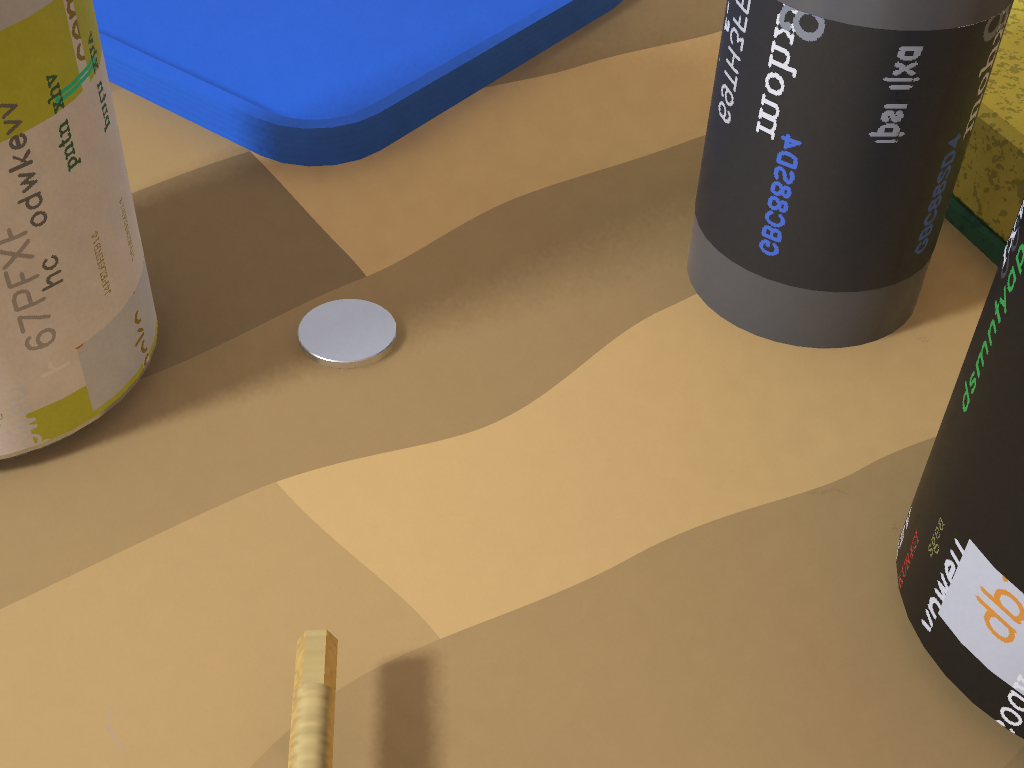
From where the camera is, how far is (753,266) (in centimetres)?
25.6

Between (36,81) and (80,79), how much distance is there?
0.011m

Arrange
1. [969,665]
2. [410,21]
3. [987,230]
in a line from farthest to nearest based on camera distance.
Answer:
[410,21]
[987,230]
[969,665]

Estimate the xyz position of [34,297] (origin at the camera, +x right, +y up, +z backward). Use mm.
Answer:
(-80, 14, -210)

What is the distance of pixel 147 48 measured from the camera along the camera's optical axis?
344 millimetres

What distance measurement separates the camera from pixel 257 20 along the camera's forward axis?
35.8 centimetres

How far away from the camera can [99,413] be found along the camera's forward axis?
9.23 inches

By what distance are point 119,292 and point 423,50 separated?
15.0cm

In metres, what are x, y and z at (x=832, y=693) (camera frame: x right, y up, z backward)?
(0.051, -0.049, -0.200)

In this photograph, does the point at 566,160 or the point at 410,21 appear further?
the point at 410,21

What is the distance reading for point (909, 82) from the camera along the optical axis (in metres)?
0.222

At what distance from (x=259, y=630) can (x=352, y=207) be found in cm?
12.2

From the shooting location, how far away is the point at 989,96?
0.283 meters

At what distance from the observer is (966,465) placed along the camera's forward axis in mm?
181

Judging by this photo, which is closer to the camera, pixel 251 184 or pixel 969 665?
pixel 969 665

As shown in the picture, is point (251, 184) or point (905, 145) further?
point (251, 184)

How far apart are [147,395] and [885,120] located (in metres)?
0.149

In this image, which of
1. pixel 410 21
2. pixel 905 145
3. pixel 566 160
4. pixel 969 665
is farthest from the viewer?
pixel 410 21

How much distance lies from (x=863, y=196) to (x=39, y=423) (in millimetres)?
158

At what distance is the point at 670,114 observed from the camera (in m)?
0.333

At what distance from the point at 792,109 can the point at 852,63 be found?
1.5 centimetres

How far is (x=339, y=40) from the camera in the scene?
1.151 feet

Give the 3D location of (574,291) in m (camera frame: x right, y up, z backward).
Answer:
(0.014, 0.020, -0.275)
